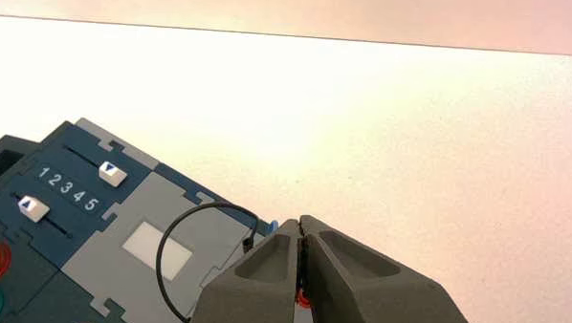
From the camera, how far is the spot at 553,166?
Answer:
41.7 cm
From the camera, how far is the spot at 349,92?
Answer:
48.2 cm
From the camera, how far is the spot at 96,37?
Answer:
55.0 cm
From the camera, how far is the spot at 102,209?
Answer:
30.8 cm
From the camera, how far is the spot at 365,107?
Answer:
46.8 cm
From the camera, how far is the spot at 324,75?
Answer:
50.0 cm
